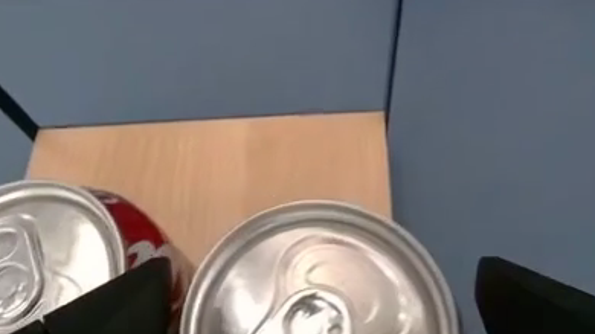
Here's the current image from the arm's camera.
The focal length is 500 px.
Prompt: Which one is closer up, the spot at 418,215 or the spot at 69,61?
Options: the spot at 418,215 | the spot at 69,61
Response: the spot at 418,215

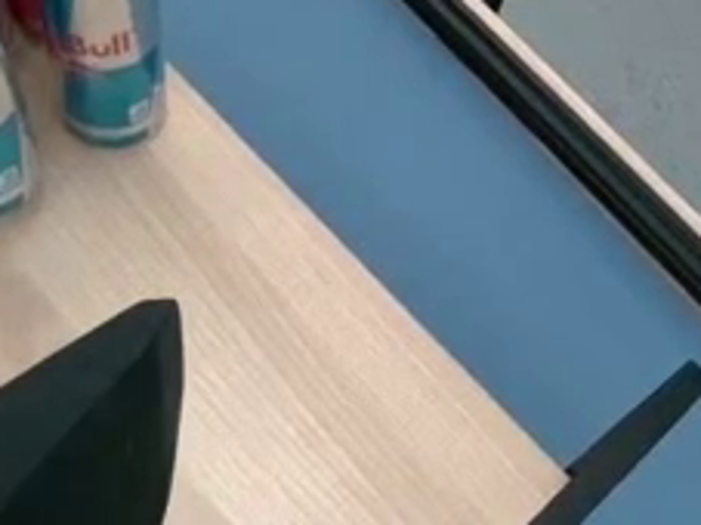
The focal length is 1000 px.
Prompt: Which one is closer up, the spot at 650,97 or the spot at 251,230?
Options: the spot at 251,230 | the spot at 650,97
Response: the spot at 251,230

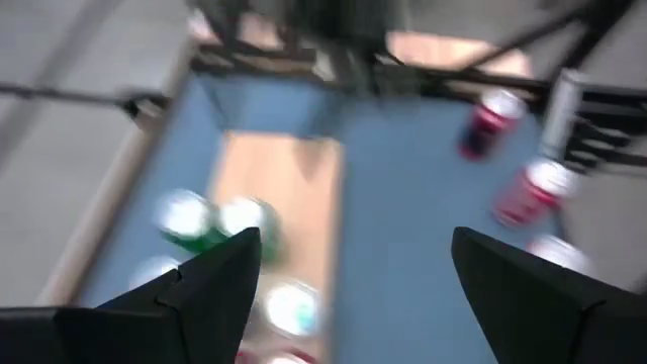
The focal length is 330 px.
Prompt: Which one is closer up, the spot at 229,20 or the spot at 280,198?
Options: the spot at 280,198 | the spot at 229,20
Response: the spot at 229,20

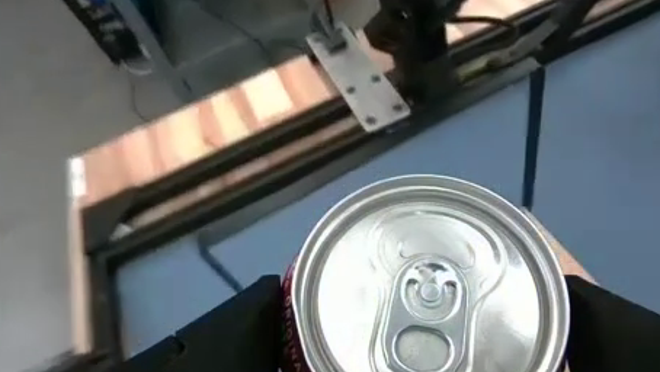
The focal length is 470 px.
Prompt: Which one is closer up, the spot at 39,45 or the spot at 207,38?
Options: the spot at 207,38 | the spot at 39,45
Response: the spot at 207,38

